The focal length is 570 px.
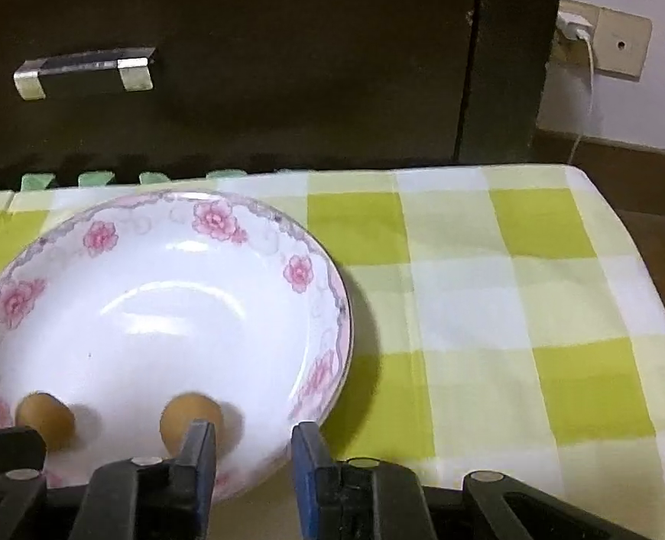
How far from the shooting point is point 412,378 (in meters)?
0.261

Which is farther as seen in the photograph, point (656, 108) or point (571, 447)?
point (656, 108)

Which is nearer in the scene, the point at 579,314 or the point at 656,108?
the point at 579,314

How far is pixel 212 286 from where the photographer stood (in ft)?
0.943

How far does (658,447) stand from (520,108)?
206mm

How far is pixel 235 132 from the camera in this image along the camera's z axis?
34.6cm

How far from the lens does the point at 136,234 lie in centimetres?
29.8

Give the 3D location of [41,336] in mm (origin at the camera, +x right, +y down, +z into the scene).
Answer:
(-146, 33, 259)

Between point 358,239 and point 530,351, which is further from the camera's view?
point 358,239

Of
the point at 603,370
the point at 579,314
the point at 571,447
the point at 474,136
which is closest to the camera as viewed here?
the point at 571,447

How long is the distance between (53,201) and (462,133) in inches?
10.52

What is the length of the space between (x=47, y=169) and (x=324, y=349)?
0.254 m

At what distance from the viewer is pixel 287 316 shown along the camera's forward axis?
0.269 m

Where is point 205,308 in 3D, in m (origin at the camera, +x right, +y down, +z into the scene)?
(-0.063, 0.019, 0.279)

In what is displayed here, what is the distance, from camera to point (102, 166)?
363mm

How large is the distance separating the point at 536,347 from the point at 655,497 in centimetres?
9.6

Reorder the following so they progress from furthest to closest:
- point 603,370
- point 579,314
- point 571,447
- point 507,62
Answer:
1. point 507,62
2. point 579,314
3. point 603,370
4. point 571,447

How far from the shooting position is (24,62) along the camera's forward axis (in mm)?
303

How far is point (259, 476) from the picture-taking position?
0.633 ft

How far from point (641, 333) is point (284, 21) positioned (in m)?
0.254

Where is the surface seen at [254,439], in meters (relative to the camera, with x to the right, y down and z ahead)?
(-0.031, 0.070, 0.225)

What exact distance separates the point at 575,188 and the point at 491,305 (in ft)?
0.381

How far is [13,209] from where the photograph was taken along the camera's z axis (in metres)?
0.339
